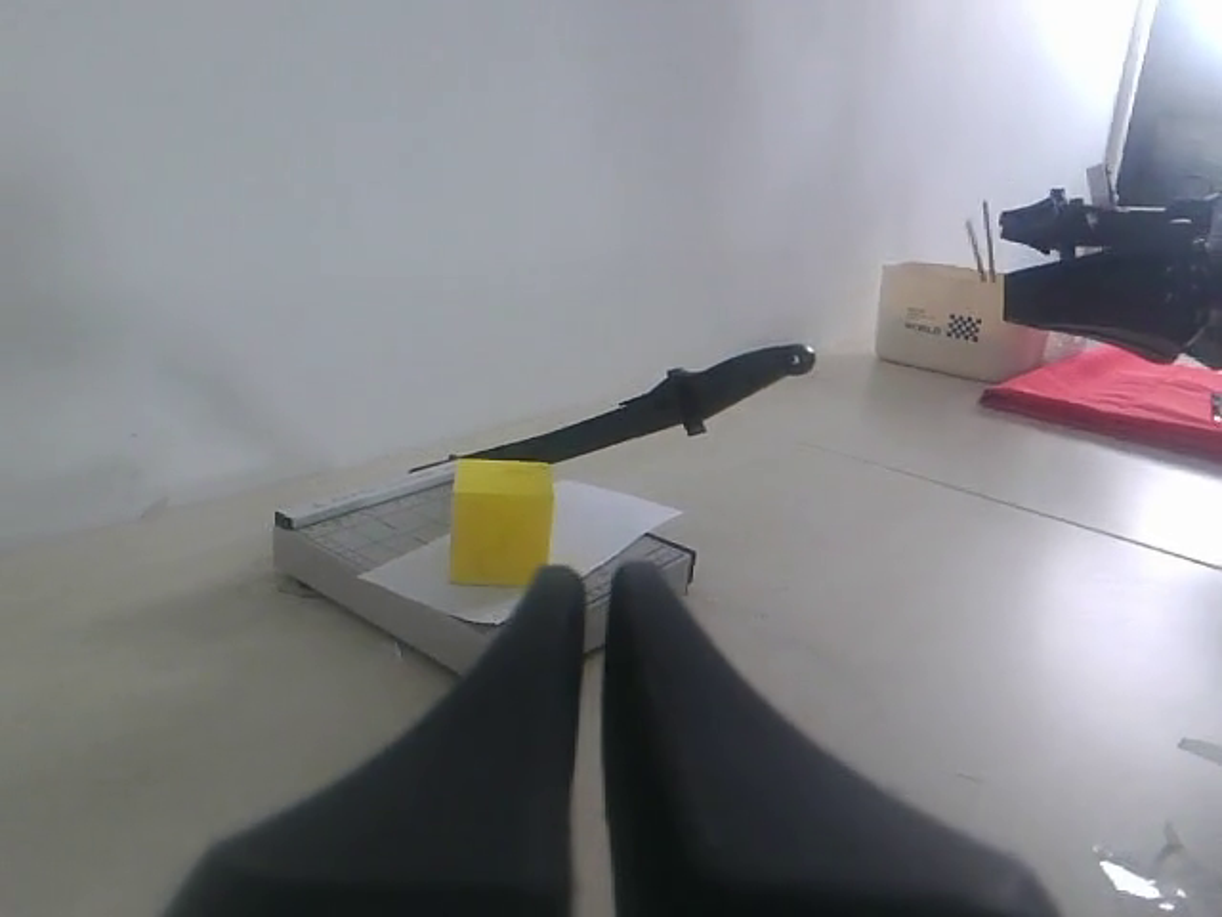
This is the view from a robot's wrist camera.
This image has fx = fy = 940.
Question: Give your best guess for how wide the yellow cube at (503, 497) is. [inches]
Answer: About 2.3 inches, judging by the image.

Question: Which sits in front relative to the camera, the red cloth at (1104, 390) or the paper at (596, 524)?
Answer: The paper is closer.

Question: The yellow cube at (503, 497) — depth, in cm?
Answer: It's roughly 56.5 centimetres from the lens.

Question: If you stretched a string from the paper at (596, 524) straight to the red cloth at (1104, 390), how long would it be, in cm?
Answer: roughly 97.4 centimetres

